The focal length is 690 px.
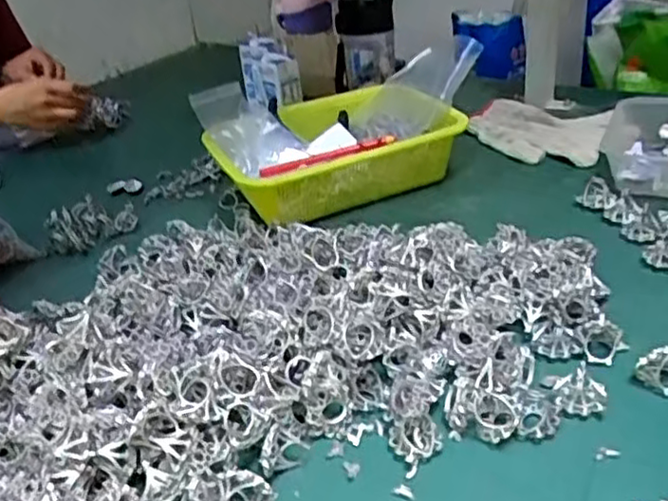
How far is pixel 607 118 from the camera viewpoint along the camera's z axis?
2.823ft

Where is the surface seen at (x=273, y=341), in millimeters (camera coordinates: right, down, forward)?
(-43, 65, 497)

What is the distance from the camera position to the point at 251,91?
1.040m

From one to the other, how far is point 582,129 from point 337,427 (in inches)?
22.88

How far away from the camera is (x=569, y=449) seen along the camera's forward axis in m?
0.437

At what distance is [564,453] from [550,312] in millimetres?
123

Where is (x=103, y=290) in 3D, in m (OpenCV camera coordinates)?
(-0.203, 0.036, 0.609)

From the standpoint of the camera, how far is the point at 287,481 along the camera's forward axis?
1.454 feet

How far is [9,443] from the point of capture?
447 millimetres

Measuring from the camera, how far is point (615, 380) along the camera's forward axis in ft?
1.581

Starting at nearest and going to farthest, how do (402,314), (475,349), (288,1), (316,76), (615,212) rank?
(475,349) < (402,314) < (615,212) < (288,1) < (316,76)

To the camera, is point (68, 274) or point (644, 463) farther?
point (68, 274)

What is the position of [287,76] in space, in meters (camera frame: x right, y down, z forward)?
(-0.063, -0.239, 0.947)

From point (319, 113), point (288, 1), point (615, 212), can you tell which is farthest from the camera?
point (288, 1)

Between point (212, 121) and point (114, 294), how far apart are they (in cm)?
28.1

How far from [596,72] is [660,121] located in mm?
1810

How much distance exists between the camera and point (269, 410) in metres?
0.464

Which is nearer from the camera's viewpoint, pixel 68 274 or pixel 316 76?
pixel 68 274

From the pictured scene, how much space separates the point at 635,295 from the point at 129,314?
416 millimetres

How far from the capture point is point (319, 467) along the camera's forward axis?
452 mm

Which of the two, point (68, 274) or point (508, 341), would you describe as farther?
point (68, 274)

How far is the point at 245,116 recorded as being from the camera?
0.832m

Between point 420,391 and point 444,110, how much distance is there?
442 millimetres
